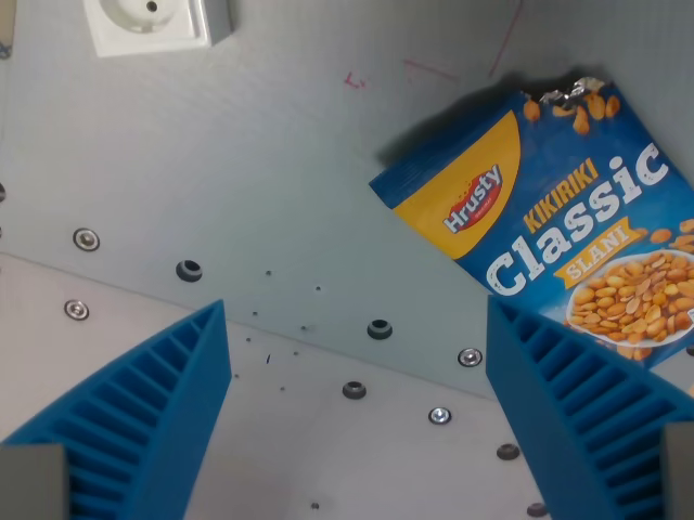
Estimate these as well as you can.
Operator: the depth at the point at [419, 382]?
[A] 34.0 cm
[B] 50.8 cm
Robot: [B]
Operator: Would you say the point at [20, 342] is behind the point at [502, 222], depth-wise, from the camera's view?
[A] No
[B] Yes
Robot: [B]
Operator: depth from camera for the point at [581, 169]
[A] 19.9 cm
[B] 37.7 cm
[C] 10.5 cm
Robot: [B]
Operator: What's the depth to the point at [223, 236]?
[A] 5.5 cm
[B] 44.5 cm
[C] 11.1 cm
[D] 22.2 cm
Robot: [B]
